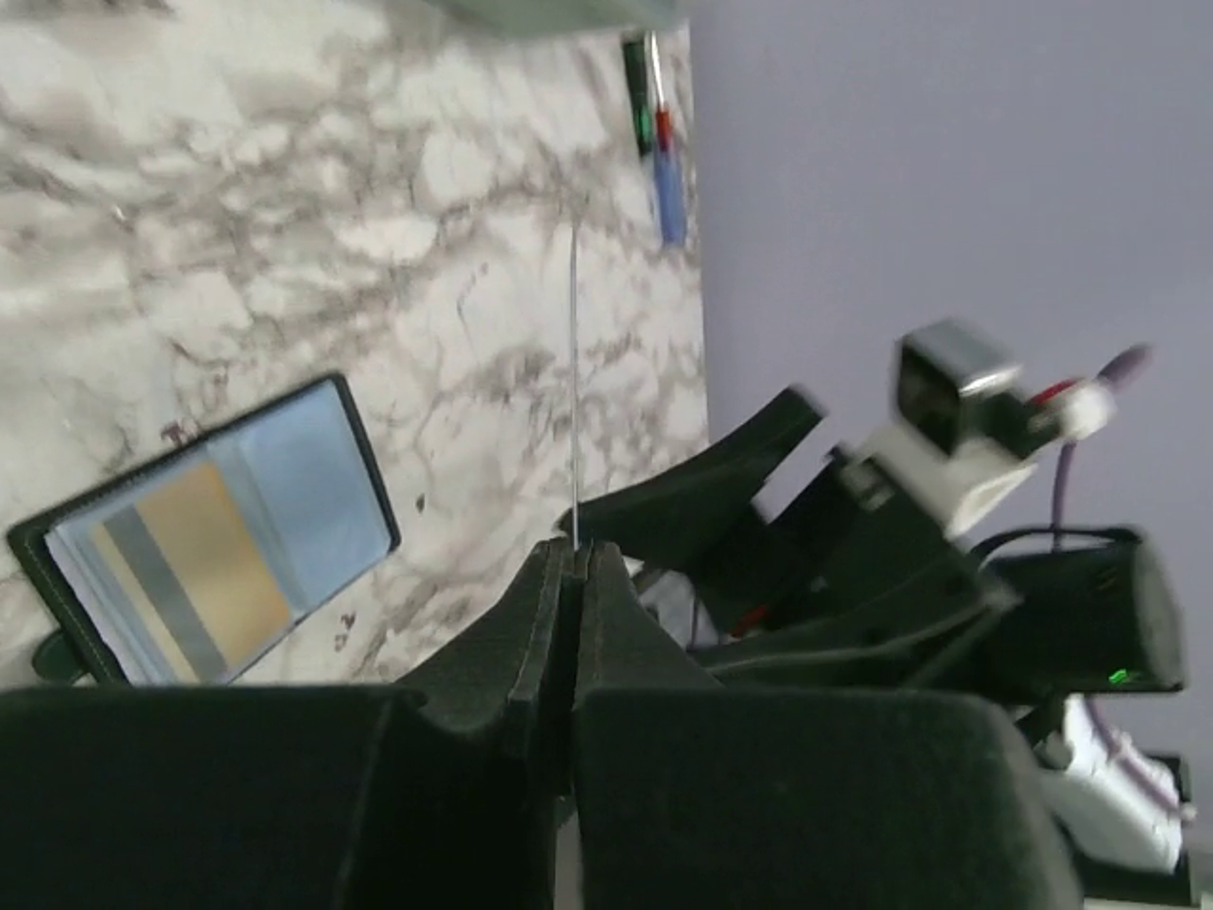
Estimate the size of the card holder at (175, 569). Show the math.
Physical size ≈ 16.0 cm
Opposite edges: (48, 639), (380, 477)
Size in the image = √((380 − 48)² + (639 − 477)²) = 369 px
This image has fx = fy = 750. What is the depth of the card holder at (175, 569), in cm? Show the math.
Depth = focal length × physical size / size in the image = 750 × 16.0 / 369 = 32.5 cm
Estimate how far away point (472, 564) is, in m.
0.48
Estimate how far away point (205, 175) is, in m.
0.31
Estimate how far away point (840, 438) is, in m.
0.79
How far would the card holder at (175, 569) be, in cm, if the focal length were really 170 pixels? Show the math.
Depth = focal length × physical size / size in the image = 170 × 16.0 / 369 = 7.4 cm
